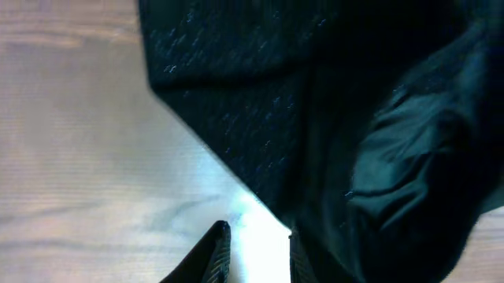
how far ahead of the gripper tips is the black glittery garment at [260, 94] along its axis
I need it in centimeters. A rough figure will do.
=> 19
